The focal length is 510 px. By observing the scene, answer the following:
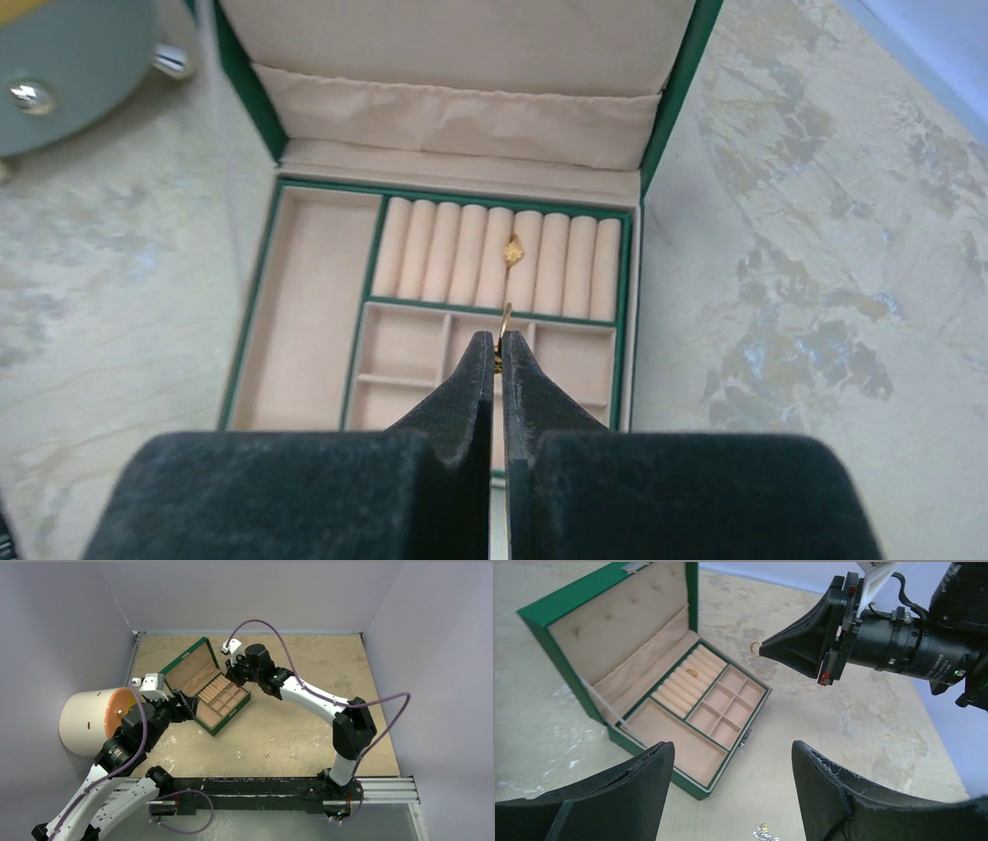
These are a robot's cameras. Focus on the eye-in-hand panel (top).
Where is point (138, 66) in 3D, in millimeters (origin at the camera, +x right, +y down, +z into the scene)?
(-258, -157, 354)

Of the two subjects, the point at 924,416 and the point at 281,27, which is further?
the point at 924,416

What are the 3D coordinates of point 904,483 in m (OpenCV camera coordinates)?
(0.253, 0.123, 0.315)

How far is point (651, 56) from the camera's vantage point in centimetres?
23.8

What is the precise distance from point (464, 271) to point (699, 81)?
0.803 feet

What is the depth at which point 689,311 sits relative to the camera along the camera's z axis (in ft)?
1.126

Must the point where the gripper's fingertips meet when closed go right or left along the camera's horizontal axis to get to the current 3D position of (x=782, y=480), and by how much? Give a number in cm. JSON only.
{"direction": "right", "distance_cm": 1.9}

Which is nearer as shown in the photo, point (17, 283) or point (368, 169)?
point (368, 169)

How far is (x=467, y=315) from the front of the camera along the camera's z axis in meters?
0.288

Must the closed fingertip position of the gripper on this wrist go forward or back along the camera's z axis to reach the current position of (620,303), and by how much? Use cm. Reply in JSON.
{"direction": "forward", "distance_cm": 13.6}

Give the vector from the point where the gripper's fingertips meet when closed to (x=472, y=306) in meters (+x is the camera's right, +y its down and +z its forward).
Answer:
(-0.016, -0.005, 0.143)

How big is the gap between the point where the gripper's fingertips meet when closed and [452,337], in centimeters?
14.9

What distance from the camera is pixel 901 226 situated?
13.93 inches

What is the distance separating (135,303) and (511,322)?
0.273 m

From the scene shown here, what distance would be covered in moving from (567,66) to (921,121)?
308 millimetres

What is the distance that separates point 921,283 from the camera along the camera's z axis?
34.4 cm

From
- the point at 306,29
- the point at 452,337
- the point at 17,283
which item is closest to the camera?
the point at 306,29

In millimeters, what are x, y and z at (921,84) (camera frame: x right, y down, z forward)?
(318, -154, 380)

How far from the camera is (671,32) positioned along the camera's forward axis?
0.227 meters

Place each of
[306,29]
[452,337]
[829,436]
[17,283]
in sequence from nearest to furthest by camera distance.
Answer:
[306,29] → [452,337] → [829,436] → [17,283]

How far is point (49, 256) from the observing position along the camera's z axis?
14.33 inches

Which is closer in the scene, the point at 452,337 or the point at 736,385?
the point at 452,337

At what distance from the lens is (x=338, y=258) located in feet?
1.030

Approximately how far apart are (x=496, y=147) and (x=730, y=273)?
183 millimetres

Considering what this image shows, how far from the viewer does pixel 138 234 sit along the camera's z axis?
0.366 metres

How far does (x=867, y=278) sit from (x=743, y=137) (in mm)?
132

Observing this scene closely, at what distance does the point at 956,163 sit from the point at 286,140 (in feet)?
1.535
